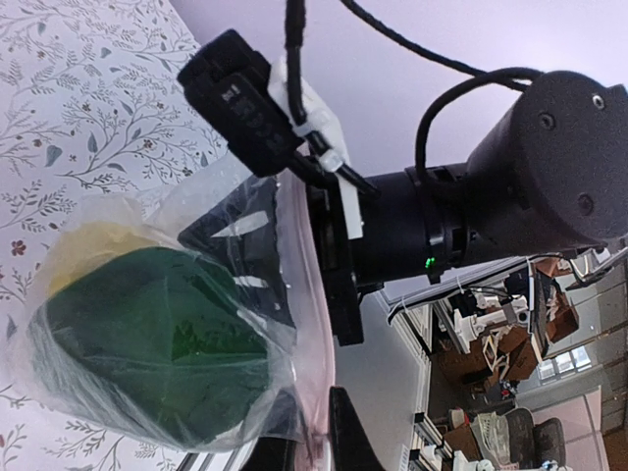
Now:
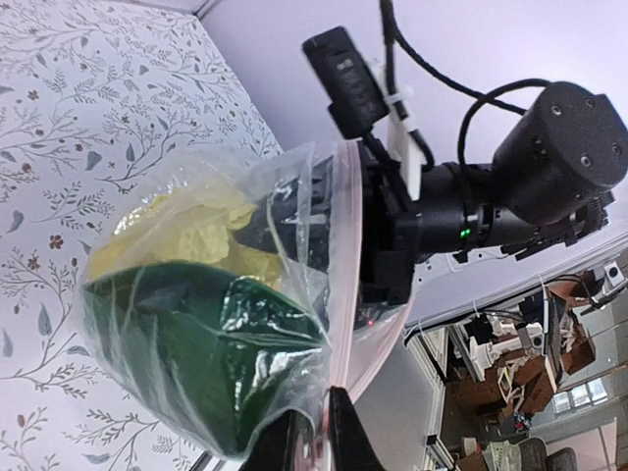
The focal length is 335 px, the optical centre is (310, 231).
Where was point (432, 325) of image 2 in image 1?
[415, 302]
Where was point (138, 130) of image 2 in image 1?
[101, 118]
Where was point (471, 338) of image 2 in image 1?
[455, 310]
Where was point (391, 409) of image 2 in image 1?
[377, 390]
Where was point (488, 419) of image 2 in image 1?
[474, 387]
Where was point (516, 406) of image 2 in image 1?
[502, 374]
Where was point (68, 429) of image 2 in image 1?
[48, 444]
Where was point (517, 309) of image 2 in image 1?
[502, 285]
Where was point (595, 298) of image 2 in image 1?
[581, 276]
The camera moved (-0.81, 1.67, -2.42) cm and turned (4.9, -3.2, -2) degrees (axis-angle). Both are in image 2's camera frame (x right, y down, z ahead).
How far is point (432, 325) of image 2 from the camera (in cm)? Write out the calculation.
Match in image 1: (415, 302)
Lens distortion: too large to triangulate
Depth by eye ≈ 82.6 cm
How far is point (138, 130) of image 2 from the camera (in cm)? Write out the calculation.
Match in image 1: (101, 118)
Lens distortion: too large to triangulate
Depth by eye ≈ 42.6 cm
